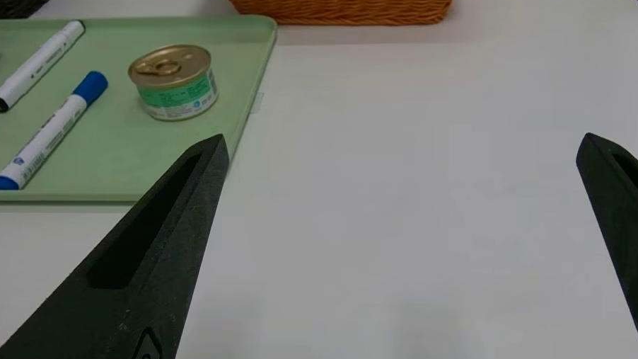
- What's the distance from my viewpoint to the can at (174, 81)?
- It's roughly 364 mm from the lens.
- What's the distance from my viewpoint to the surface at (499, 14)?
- It's roughly 485 mm from the lens.
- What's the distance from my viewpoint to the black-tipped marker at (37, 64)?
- It's roughly 453 mm from the lens.
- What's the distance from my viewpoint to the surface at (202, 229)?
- It's roughly 107 mm from the lens.
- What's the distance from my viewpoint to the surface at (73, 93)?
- It's roughly 404 mm from the lens.
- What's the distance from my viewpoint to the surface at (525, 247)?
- It's roughly 266 mm from the lens.
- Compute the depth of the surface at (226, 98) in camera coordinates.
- Roughly 407 mm.
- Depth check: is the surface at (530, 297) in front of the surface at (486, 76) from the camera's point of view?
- Yes
